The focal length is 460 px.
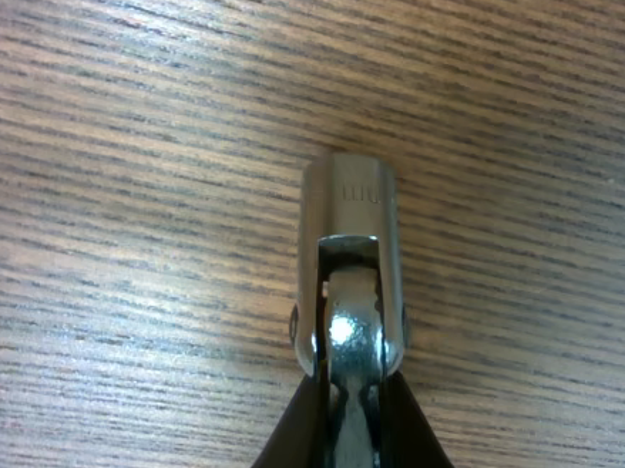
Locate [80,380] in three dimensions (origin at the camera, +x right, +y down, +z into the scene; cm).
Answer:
(-4.9, 3.1, 10.4)

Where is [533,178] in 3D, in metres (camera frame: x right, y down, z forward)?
(0.042, -0.011, 0.085)

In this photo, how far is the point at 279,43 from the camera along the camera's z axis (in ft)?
0.264

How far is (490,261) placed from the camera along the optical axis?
0.297 ft

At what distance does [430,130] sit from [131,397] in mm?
85

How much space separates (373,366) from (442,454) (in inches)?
0.58

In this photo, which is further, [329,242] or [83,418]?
[83,418]

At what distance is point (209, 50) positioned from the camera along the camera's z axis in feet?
0.267

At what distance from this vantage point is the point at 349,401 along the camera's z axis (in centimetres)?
7.0

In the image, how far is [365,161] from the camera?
0.255 feet

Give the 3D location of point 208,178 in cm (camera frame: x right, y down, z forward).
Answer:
(-1.9, -1.0, 8.8)

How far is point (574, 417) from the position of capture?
101mm

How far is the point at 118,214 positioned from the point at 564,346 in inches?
3.77

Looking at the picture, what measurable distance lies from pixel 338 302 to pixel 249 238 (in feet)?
0.104

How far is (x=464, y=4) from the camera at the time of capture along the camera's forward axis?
0.250 ft

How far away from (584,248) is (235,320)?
73 millimetres

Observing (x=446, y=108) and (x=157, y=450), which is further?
(x=157, y=450)

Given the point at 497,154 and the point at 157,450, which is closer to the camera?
the point at 497,154

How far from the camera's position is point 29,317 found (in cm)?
10.0

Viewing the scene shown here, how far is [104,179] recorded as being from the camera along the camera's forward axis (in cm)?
9.0
